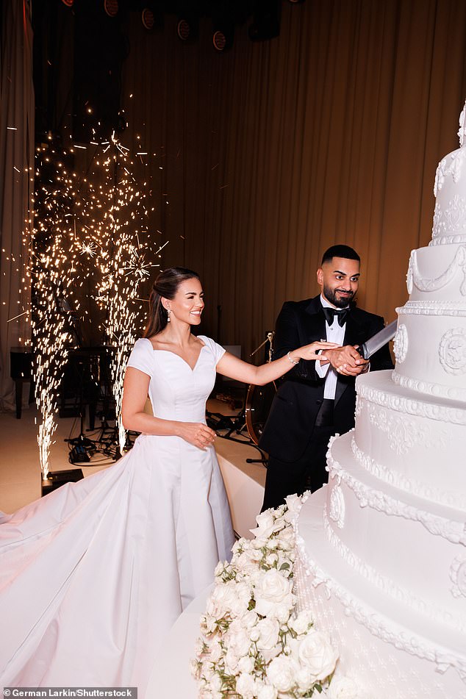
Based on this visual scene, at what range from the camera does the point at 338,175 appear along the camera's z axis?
7.27 meters

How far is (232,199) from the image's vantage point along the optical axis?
10.0 metres

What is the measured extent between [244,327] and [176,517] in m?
7.16

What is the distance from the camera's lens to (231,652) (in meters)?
1.24

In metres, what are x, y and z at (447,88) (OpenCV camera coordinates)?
(2.24, -2.72, 5.49)

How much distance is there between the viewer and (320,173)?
7.64 meters

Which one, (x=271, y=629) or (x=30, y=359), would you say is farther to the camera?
(x=30, y=359)

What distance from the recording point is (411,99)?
593 cm

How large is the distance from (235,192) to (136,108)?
2.44m

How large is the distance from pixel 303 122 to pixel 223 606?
313 inches

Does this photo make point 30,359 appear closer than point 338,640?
No

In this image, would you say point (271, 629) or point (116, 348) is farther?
point (116, 348)

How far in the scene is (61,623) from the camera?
7.36ft

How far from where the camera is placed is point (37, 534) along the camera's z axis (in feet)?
9.24

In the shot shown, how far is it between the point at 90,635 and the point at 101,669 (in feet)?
0.47

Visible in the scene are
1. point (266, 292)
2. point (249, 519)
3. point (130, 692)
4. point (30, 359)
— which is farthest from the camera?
point (266, 292)

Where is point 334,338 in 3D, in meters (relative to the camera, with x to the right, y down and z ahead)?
(0.57, -0.06, 2.98)

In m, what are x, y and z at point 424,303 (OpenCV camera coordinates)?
(0.50, -0.12, 1.37)

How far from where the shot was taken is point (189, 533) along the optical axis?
2.57m

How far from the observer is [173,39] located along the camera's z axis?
1016cm

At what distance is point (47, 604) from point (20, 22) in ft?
27.7

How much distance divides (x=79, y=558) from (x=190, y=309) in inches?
51.6

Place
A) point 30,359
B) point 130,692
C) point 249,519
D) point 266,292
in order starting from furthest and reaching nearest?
point 266,292 → point 30,359 → point 249,519 → point 130,692
